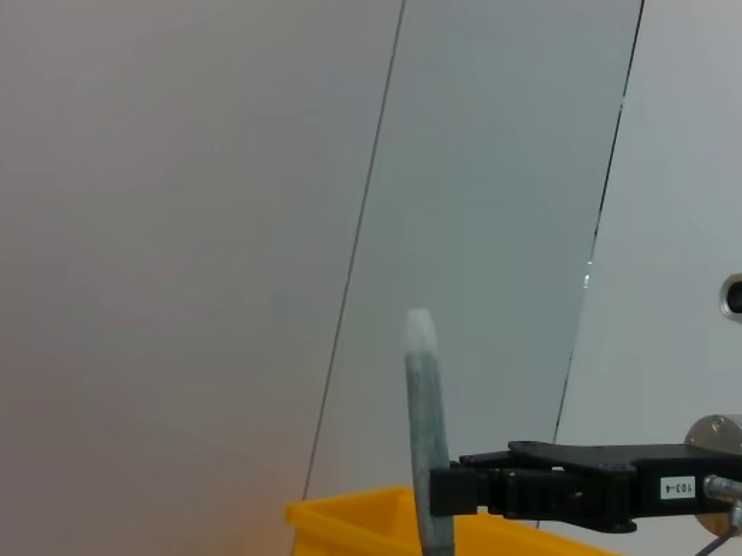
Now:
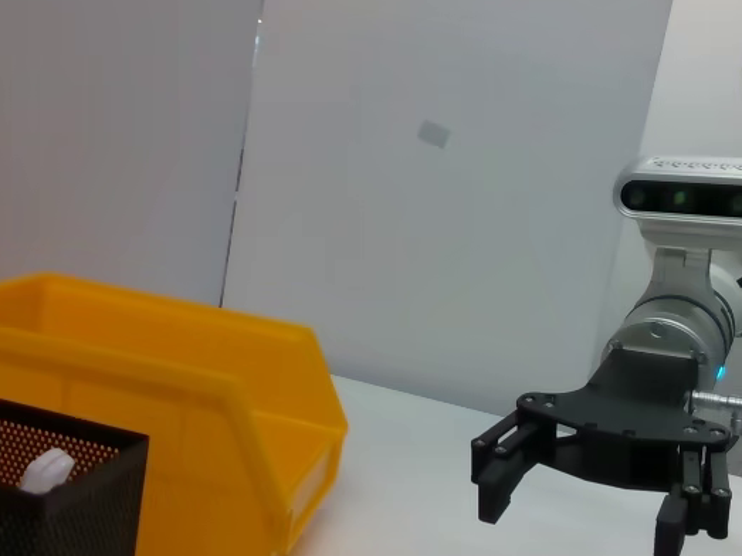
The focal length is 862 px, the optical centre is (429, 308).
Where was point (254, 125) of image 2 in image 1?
[580, 358]
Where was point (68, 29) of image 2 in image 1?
[436, 276]
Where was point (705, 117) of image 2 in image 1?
out of view
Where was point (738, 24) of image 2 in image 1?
out of view
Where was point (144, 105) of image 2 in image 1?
[488, 340]
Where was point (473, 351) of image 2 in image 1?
out of view
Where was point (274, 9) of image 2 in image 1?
[605, 254]
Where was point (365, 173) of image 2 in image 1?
[690, 407]
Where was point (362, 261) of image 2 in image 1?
hidden
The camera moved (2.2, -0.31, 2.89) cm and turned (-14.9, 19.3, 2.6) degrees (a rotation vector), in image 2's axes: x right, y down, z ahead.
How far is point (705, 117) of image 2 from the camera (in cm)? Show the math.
In image 1: out of view, so can't triangulate
Depth ≈ 244.2 cm
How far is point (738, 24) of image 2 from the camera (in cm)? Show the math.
In image 1: out of view, so can't triangulate
Depth ≈ 240.1 cm
